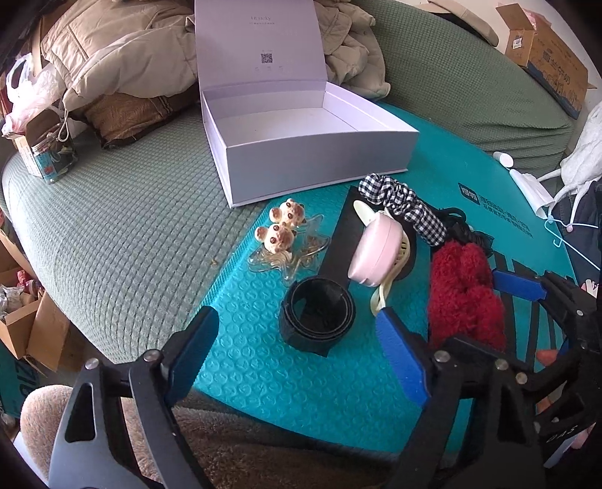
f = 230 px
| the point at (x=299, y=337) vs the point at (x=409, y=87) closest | The point at (x=299, y=337) |
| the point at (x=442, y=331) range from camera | 10.9 cm |
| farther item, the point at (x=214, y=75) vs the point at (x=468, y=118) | The point at (x=468, y=118) |
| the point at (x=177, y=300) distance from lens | 14.7 cm |
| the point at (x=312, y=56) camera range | 31.8 cm |
